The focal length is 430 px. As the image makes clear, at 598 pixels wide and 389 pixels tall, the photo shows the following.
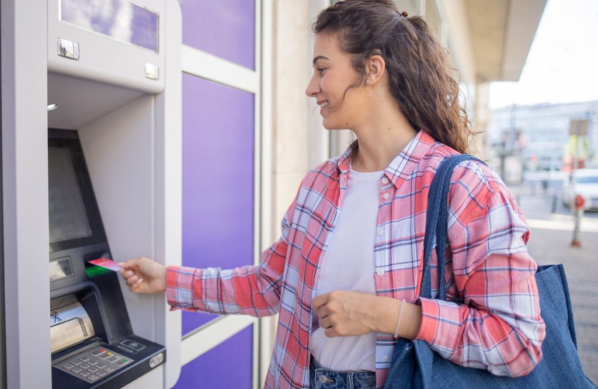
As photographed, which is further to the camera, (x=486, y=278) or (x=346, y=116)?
(x=346, y=116)

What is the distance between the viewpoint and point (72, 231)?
3.91 ft

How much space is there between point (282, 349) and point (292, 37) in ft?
6.04

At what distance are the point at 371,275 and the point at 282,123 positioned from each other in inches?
60.5

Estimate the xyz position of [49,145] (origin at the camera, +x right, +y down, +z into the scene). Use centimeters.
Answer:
(-67, -13, 116)

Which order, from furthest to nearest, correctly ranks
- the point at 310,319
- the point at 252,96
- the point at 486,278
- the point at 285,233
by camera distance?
the point at 252,96 > the point at 285,233 > the point at 310,319 > the point at 486,278

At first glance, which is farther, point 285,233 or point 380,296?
point 285,233

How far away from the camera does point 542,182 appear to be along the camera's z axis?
19250 mm

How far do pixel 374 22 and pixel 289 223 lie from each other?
63 centimetres

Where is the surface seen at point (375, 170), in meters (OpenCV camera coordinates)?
(0.21, -0.07, 1.18)

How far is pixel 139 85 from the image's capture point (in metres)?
1.07

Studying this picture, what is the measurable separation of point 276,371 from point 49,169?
2.79 ft

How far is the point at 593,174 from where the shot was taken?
829cm

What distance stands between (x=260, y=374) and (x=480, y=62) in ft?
31.9

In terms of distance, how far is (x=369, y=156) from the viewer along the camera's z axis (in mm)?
1203

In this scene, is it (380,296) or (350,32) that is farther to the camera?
(350,32)

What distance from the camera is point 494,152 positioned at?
29062 millimetres

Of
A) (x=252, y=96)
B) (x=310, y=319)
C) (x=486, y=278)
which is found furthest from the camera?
(x=252, y=96)

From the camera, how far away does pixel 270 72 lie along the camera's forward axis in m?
2.26

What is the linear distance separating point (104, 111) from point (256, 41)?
1.12 metres

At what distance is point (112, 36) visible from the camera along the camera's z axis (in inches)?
38.4

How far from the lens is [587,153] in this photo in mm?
5035

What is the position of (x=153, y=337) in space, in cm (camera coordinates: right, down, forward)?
(-42, 41, 124)
